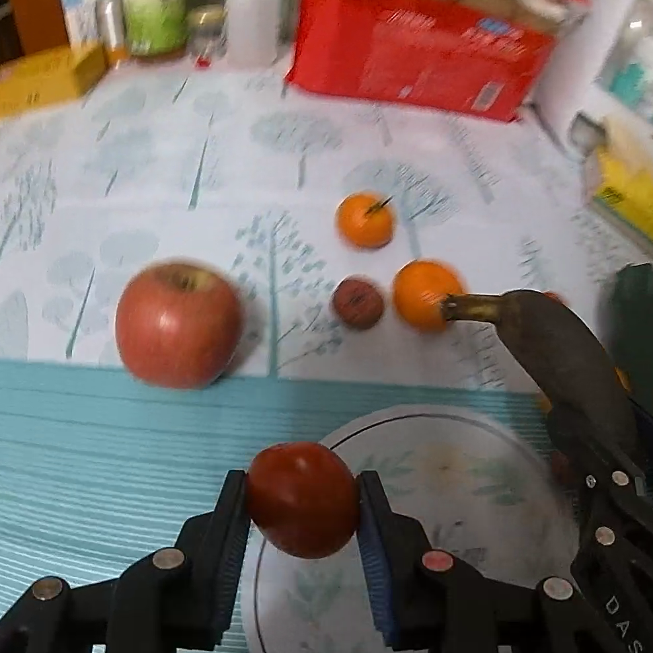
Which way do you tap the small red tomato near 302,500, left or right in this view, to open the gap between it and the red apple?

Right

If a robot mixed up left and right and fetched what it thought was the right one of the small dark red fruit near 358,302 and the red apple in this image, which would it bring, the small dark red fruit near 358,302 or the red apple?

The red apple

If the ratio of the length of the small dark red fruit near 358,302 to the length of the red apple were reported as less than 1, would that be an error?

No

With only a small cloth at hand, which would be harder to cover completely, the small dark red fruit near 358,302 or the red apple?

The red apple

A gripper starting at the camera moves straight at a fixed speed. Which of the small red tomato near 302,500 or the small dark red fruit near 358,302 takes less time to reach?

The small red tomato

